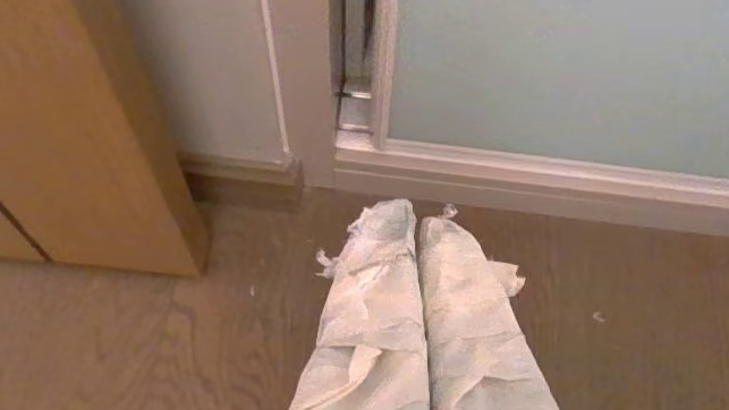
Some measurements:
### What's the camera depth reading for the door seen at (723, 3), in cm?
The depth is 53.8 centimeters.

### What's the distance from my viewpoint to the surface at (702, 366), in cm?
Its depth is about 71.9 centimeters.

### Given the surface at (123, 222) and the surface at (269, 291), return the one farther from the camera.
The surface at (269, 291) is deeper.

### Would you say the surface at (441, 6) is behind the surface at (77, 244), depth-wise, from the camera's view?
No.

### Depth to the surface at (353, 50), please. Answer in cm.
It's roughly 75.8 centimeters from the lens.

